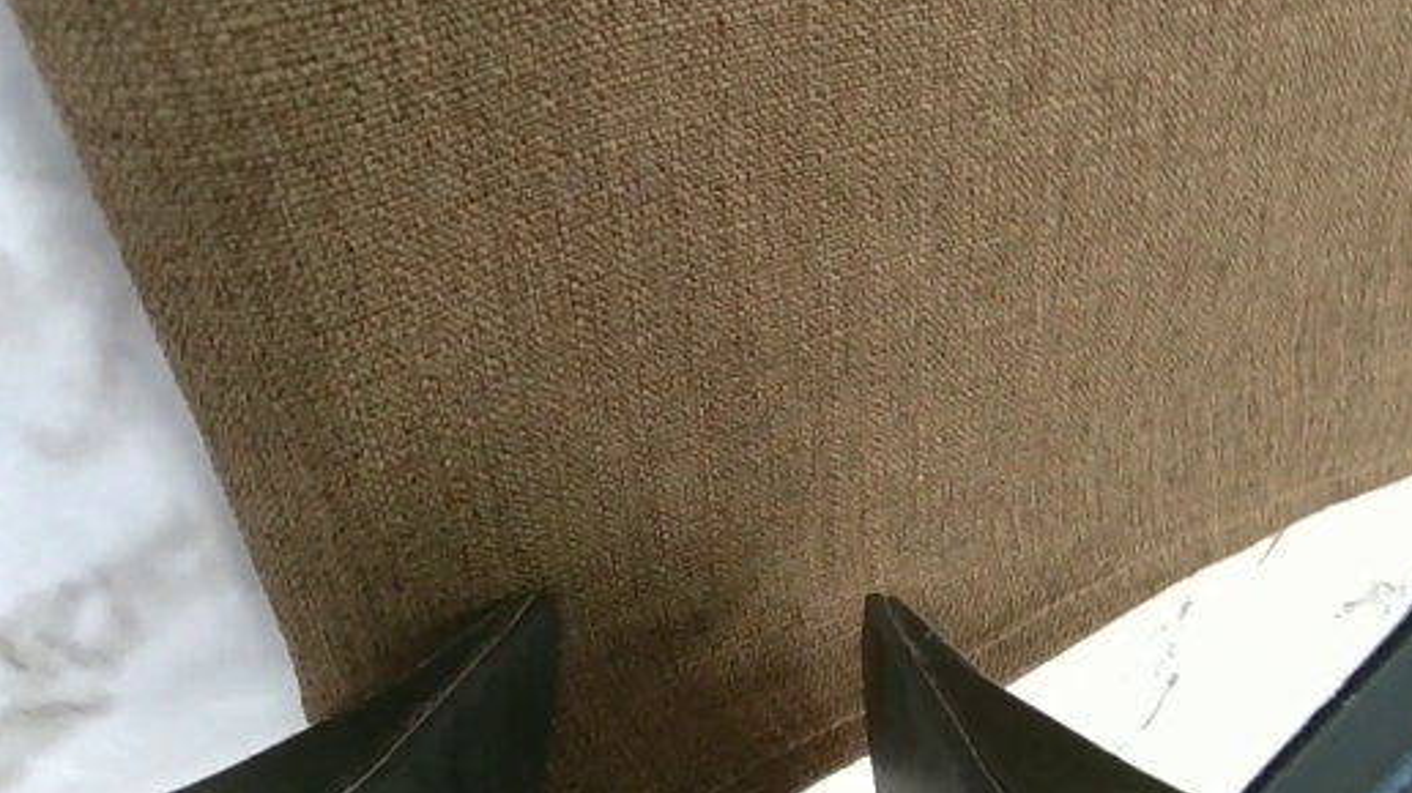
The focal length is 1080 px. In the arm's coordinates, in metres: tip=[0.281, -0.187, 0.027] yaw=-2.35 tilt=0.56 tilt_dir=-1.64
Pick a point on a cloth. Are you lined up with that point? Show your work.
Cloth: at (715, 225)
Going straight down, the gripper lands at: (678, 584)
Error right in the picture ~ 0.007 m
Error up in the picture ~ 0.052 m
Picture right, in the arm's axes = (cos(yaw), sin(yaw)) = (cos(-2.35), sin(-2.35)) = (-0.703, -0.711)
Picture up, in the arm's axes = (-sin(yaw), cos(yaw)) = (0.711, -0.703)
Move = error right * picture right + error up * picture up = 0.007 * (-0.703, -0.711) + 0.052 * (0.711, -0.703) = (0.032, -0.042) m
Goal = tip + move = (0.281, -0.187) + (0.032, -0.042) = (0.313, -0.229) m
Length of the move = sqrt(0.032**2 + (-0.042)**2) = 0.053 m
Lined up (within 0.02 m)? 0.053 >= 0.02, so no
